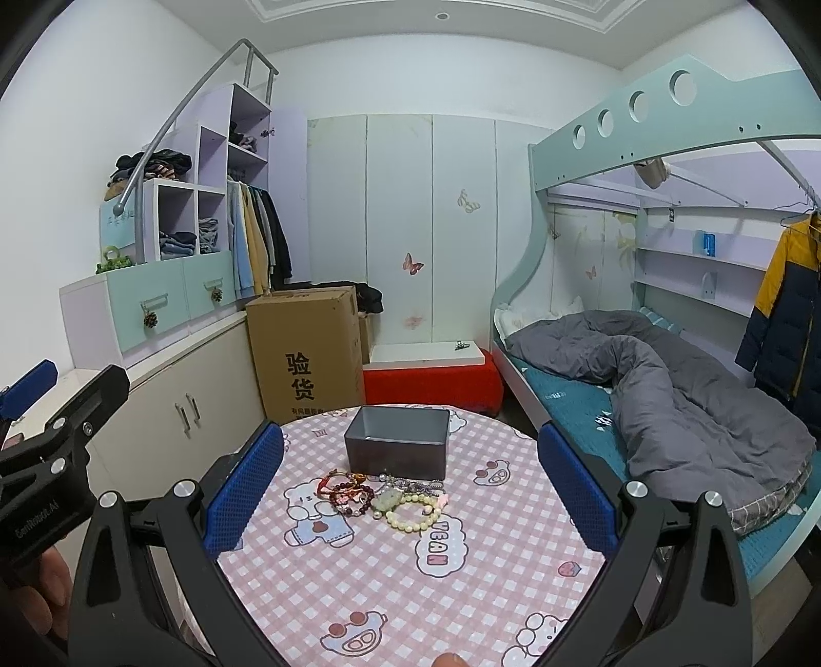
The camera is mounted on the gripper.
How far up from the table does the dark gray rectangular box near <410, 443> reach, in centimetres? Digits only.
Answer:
6.6
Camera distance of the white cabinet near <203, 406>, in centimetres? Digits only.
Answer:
90.7
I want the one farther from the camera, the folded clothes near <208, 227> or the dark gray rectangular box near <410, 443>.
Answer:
folded clothes
